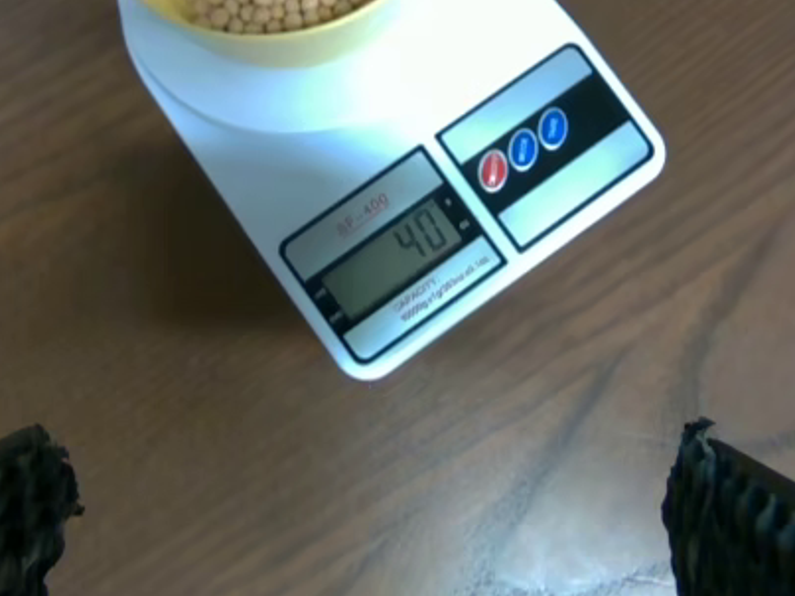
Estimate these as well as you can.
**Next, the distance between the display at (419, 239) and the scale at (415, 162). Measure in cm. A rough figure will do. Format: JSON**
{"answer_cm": 3}

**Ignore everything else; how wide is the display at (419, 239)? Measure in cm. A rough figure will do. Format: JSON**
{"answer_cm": 2}

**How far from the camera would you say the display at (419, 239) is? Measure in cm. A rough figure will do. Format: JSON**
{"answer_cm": 24}

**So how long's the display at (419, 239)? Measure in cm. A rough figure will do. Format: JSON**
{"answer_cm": 5}

